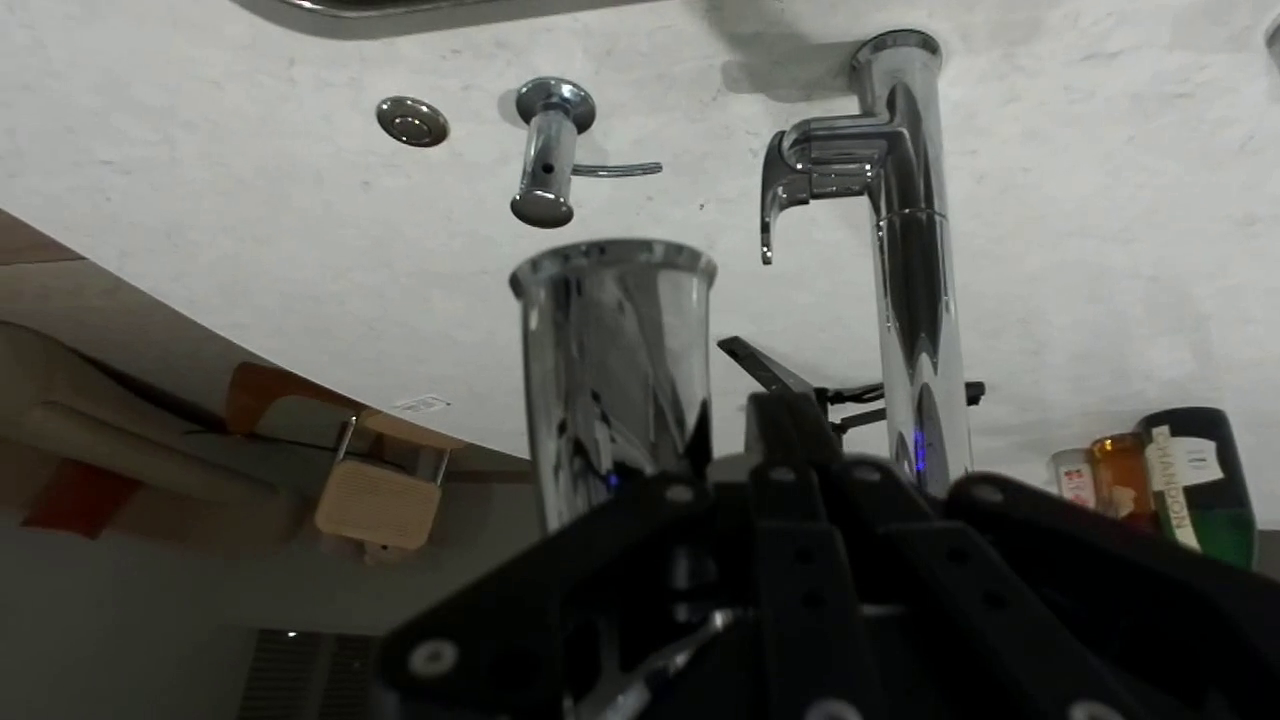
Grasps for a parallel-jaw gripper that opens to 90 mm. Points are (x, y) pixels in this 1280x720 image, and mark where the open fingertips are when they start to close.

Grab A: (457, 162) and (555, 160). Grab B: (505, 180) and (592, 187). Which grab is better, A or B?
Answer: B

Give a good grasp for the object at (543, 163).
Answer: [[498, 173], [597, 173]]

